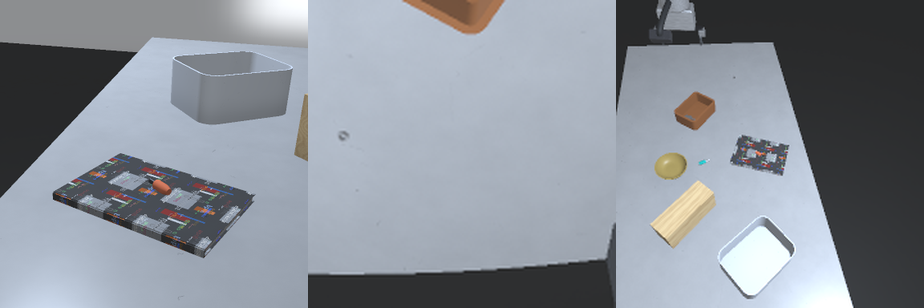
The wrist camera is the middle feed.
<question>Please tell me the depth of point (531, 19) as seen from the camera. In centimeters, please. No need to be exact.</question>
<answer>It's about 39 cm away.</answer>
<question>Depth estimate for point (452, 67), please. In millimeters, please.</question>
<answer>423 mm or so.</answer>
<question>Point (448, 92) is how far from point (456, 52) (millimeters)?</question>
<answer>approx 42 mm</answer>
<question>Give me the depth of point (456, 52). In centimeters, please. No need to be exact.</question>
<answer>Approximately 41 cm.</answer>
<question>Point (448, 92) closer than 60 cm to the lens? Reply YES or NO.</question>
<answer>YES</answer>
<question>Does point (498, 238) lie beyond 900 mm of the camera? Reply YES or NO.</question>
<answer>NO</answer>
